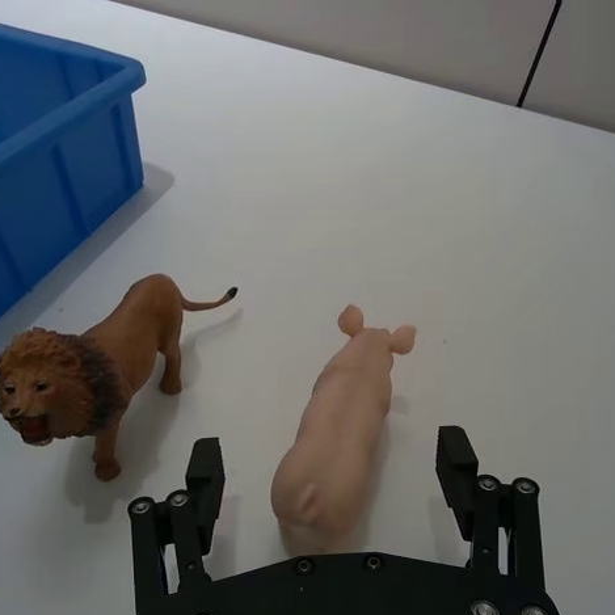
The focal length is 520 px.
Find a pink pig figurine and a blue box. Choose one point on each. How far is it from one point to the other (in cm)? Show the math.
Pink pig figurine: pixel (321, 484), depth ≈ 16.3 cm
Blue box: pixel (19, 147), depth ≈ 21.4 cm
Gap in the image plane ≈ 17.6 cm
Depth gap = 21.4 - 16.3 = 5.1 cm
Straight-line distance = sqrt(gap in the image plane^2 + depth gap^2) = sqrt(17.6^2 + 5.1^2) = 18.3 cm
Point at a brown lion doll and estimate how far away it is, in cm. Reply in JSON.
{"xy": [64, 386], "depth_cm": 14.8}
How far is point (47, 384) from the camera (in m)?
0.145
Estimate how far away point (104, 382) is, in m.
0.159
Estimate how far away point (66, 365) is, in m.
0.150
